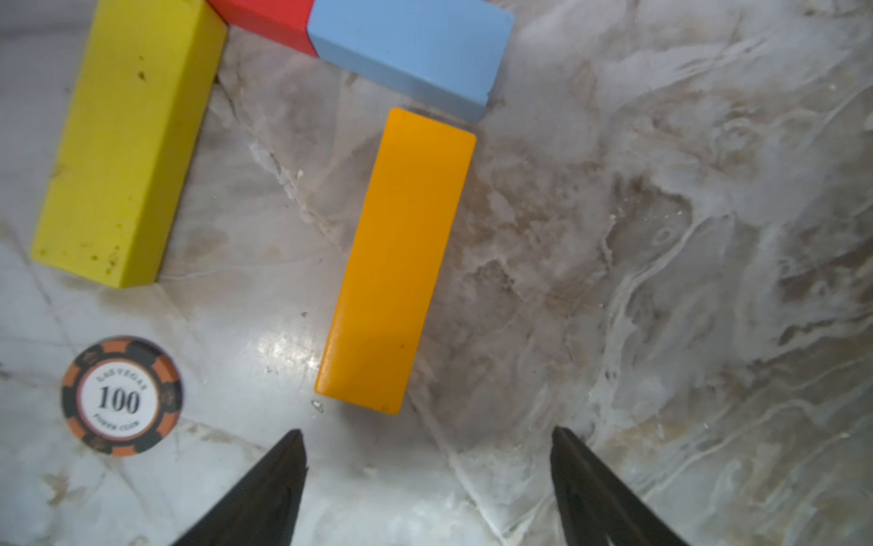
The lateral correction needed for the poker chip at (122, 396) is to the left.
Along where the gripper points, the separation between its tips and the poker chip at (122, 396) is 1.6 centimetres.
